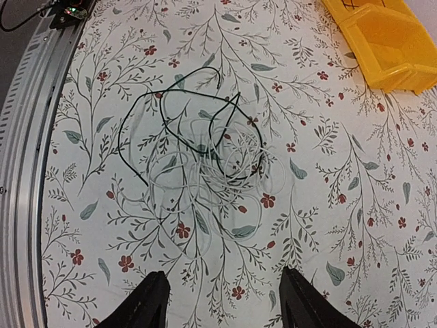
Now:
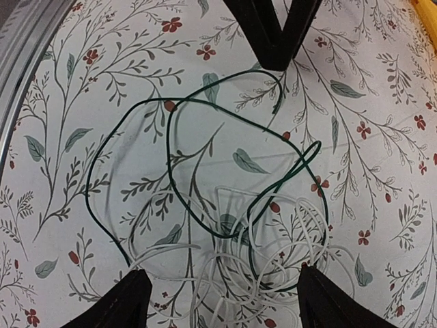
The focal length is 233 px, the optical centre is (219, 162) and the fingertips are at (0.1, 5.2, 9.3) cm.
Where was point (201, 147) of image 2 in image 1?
[180, 113]
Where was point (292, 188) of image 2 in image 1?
[235, 125]
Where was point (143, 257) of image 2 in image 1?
[156, 180]
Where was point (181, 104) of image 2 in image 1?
[164, 93]
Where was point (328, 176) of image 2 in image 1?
[257, 115]
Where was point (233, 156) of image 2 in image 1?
[198, 114]
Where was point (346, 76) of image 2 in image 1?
[261, 59]
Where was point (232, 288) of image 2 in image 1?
[212, 187]
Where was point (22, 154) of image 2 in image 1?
[63, 142]
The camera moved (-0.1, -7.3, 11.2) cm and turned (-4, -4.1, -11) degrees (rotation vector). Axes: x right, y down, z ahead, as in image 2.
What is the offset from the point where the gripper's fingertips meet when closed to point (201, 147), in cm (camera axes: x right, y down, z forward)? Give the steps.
Same point in image 1: (180, 113)
Lens distortion: small
With the camera's turn undone = (180, 113) rotated by (4, 4.1, 11) degrees = (208, 91)
Shift in y = 91 - 147 = -56 px
Pixels from centre = 91 - 162 = -71 px
Depth = (focal length × move down - pixels from centre × move ahead) / shift = (233 × (-7.3) - (-71) × 11.2) / (-56) = (-1700.9 - (-795.2)) / (-56) = -905.7 / (-56) = 16.2 cm
Right of the camera = (x - centre x) × depth / focal length = (201 - 219) × 16.2 / 233 = -1.3 cm
Down from the camera = (y - centre y) × depth / focal length = (147 - 162) × 16.2 / 233 = -1.0 cm
From the fingertips = (right, down, depth) - fingertips = (-1.3, -1.0, 16.2) - (0.1, 5.2, 9.3) = (-1.4, -6.2, 6.9) cm
Between the fingers? no
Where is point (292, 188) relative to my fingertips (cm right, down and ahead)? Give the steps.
Same point in image 1: (235, 125)
Lens distortion: small
With the camera's turn undone = (235, 125) rotated by (4, 4.1, 11) degrees = (261, 113)
Shift in y = 113 - 188 = -75 px
Pixels from centre = 113 - 162 = -49 px
Depth = (focal length × move down - pixels from centre × move ahead) / shift = (233 × (-7.3) - (-49) × 11.2) / (-75) = (-1700.9 - (-548.8)) / (-75) = -1152.1 / (-75) = 15.4 cm
Right of the camera ≈ 5.0 cm
Down from the camera ≈ 1.8 cm
From the fingertips = (right, down, depth) - fingertips = (5.0, 1.8, 15.4) - (0.1, 5.2, 9.3) = (4.9, -3.4, 6.1) cm
Between the fingers? no
